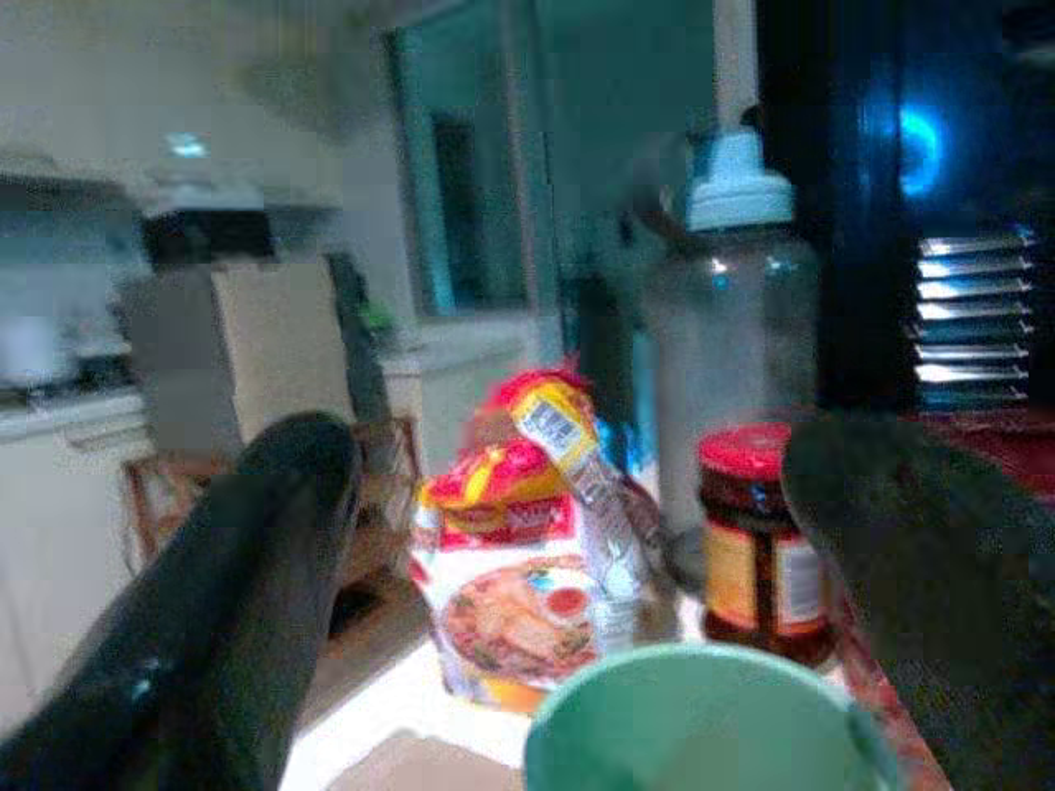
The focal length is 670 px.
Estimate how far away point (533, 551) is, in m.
0.297
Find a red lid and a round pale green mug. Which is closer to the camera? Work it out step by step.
Red lid: pixel (747, 449), depth ≈ 30.1 cm
Round pale green mug: pixel (703, 727), depth ≈ 18.9 cm
Comparison: 18.9 < 30.1
Answer: round pale green mug
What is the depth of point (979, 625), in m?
0.065
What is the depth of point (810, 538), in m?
0.095
